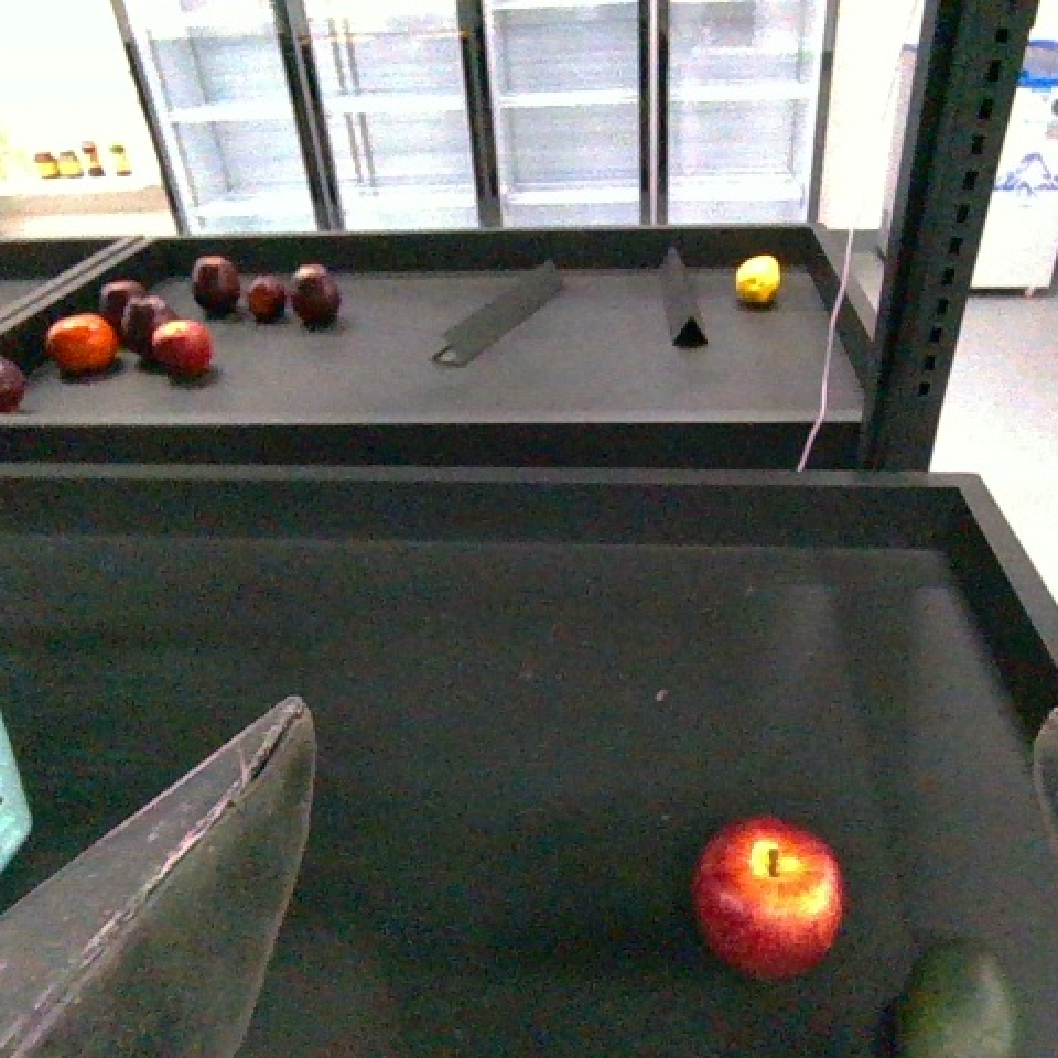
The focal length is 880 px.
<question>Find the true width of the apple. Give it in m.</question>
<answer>0.081</answer>
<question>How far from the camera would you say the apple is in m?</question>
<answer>0.466</answer>
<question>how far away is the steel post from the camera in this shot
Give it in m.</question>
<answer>0.689</answer>
